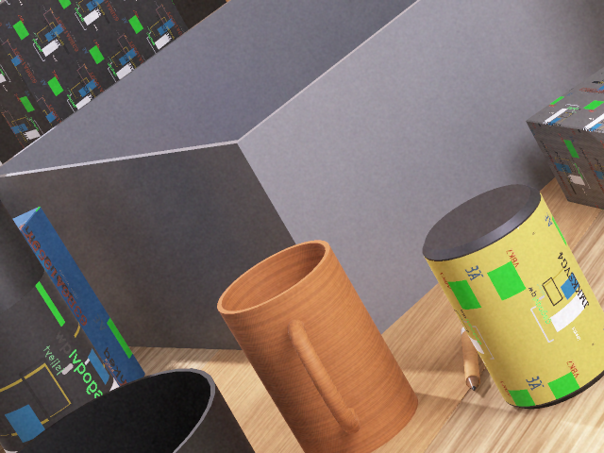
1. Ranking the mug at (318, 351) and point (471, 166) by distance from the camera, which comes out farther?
Point (471, 166).
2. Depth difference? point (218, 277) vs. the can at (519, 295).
Approx. 0.319m.
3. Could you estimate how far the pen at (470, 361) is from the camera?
Approx. 1.106m.
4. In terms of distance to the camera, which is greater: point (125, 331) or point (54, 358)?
Point (125, 331).
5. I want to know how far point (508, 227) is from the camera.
Approx. 0.985m.
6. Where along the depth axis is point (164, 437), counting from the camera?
Approx. 1.124m.
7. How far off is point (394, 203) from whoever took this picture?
Approx. 1.253m.
